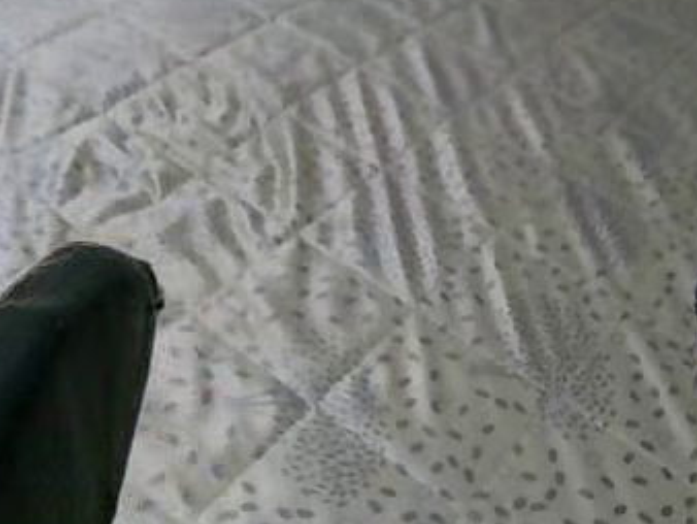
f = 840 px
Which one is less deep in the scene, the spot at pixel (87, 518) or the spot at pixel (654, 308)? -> spot at pixel (87, 518)
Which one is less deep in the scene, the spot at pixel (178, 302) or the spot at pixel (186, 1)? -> spot at pixel (178, 302)
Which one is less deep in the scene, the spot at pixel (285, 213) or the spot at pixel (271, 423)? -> spot at pixel (271, 423)
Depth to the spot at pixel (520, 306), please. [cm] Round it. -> 54
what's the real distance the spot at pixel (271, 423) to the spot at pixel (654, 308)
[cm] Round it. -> 26
